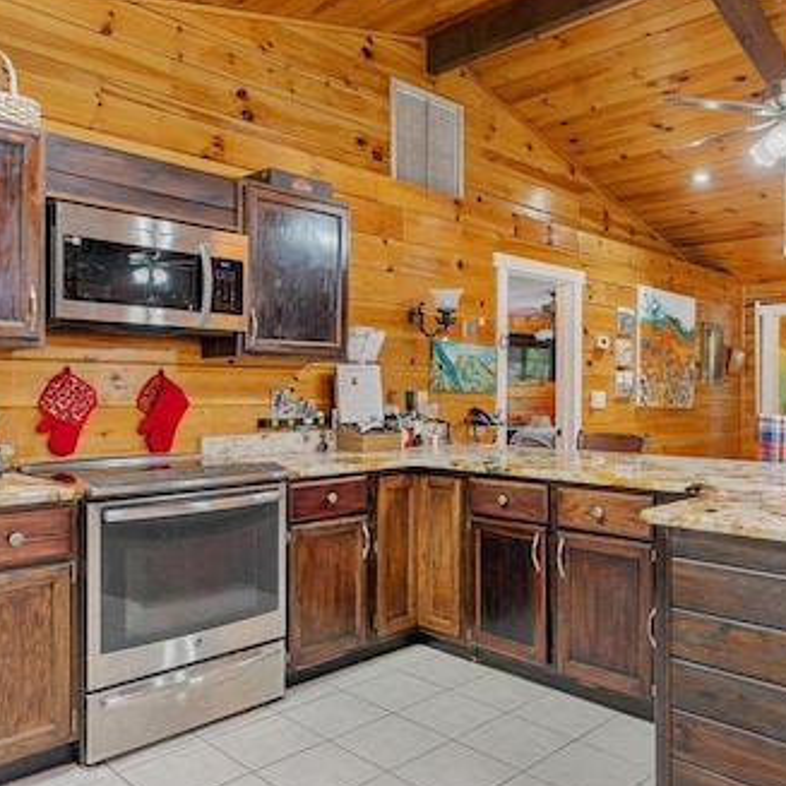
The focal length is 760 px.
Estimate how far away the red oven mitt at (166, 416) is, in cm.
339.0
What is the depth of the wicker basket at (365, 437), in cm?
392.0
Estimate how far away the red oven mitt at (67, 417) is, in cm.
309.6
